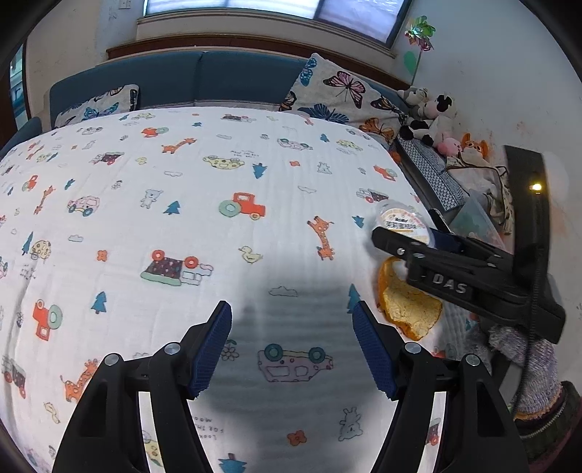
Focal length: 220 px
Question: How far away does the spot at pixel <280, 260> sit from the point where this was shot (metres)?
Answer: 0.188 metres.

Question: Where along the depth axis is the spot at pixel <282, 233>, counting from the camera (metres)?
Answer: Somewhere near 0.205 metres.

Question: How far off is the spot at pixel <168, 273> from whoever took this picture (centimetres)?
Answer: It's 15.5 centimetres away.

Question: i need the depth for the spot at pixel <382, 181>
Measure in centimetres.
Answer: 31.0 centimetres or so.

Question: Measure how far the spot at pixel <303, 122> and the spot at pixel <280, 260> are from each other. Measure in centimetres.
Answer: Looks like 30.6 centimetres.

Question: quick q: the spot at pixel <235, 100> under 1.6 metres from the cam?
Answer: Yes.

